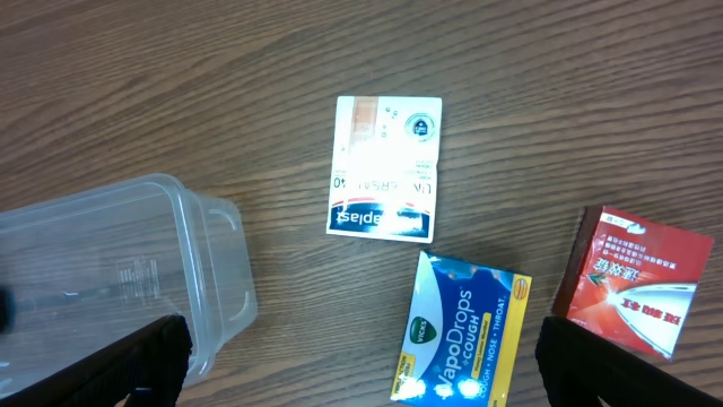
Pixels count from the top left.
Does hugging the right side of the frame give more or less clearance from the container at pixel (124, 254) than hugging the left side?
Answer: More
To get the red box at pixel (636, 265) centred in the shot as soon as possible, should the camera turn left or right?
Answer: Right
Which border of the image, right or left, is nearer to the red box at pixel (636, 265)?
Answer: Right
